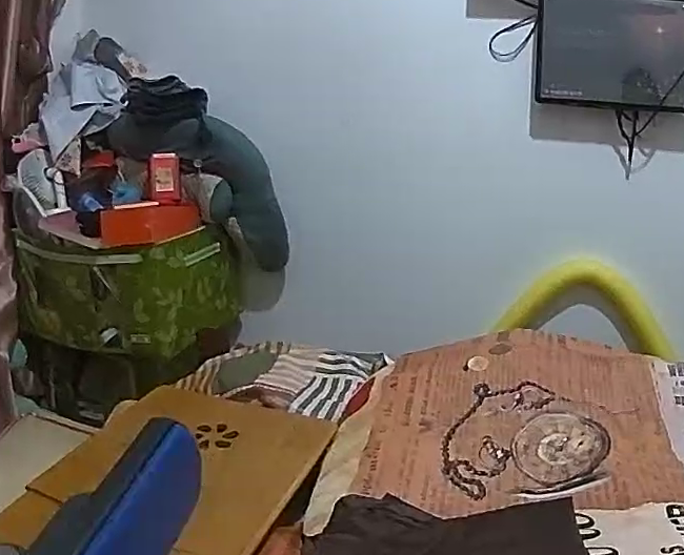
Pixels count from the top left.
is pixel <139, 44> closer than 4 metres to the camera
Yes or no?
Yes.
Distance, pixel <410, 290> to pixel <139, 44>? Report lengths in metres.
About 1.165 metres.
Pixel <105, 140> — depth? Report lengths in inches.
I'd say 71.4 inches.
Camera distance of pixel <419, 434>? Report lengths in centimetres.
That's 85.6 centimetres.
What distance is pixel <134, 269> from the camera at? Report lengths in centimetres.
The camera is 157.3 centimetres from pixel <134, 269>.
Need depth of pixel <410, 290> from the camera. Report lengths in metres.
Roughly 1.817 metres.
